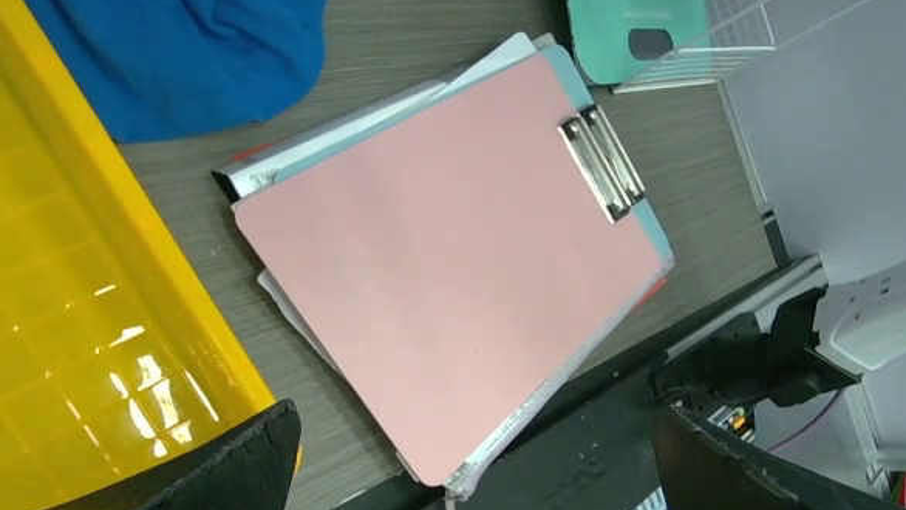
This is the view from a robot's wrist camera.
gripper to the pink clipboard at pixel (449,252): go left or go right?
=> Left, I think.
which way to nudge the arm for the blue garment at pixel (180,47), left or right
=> Left, I think.
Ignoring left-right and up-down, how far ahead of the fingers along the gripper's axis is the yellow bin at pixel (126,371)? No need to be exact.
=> Approx. 0.11 m.
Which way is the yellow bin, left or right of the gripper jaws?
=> Left, no doubt.
